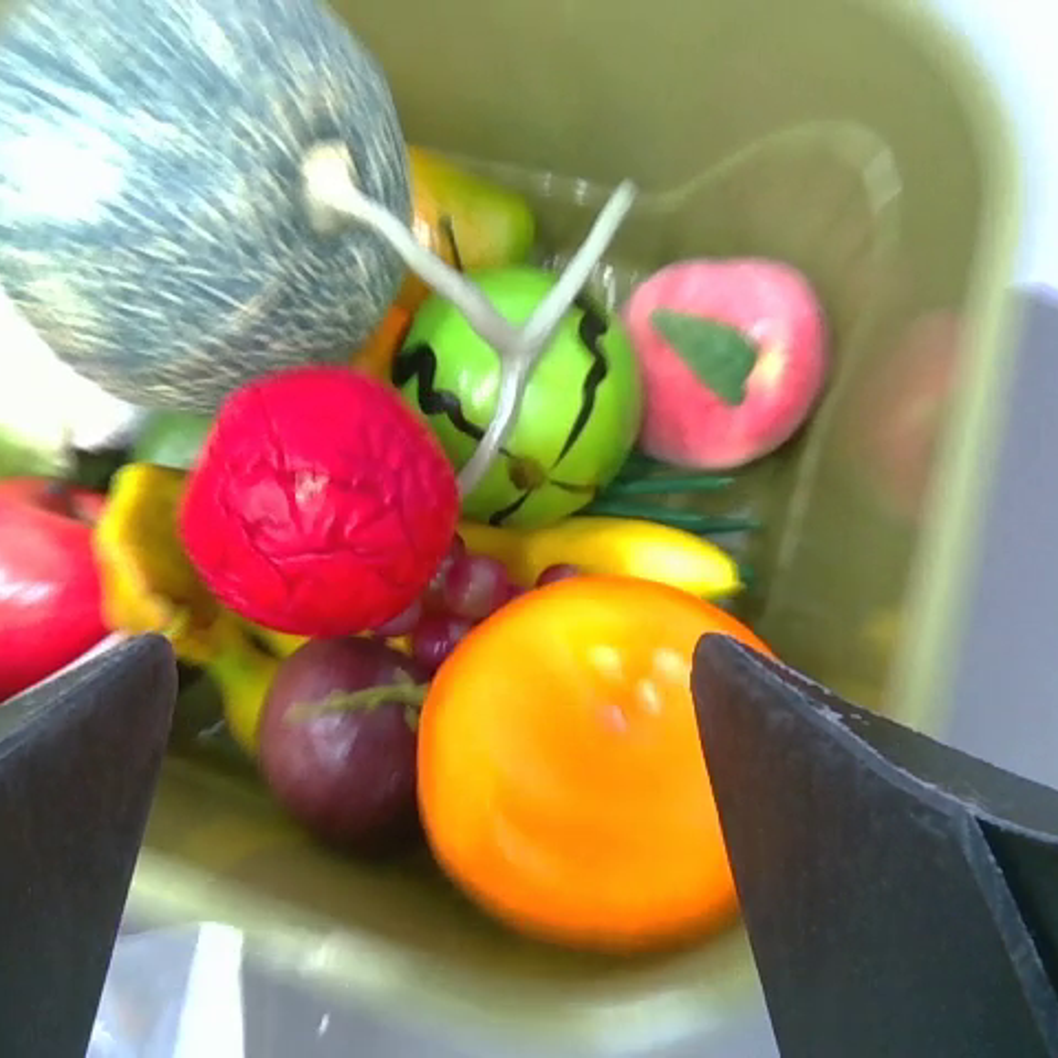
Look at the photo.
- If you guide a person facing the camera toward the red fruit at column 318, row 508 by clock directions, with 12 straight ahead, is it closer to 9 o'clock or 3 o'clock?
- 3 o'clock
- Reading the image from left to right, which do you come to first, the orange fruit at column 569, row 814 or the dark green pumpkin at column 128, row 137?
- The dark green pumpkin
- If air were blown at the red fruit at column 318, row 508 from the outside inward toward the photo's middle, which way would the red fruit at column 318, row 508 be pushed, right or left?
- Right
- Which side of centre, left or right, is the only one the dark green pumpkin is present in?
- Left
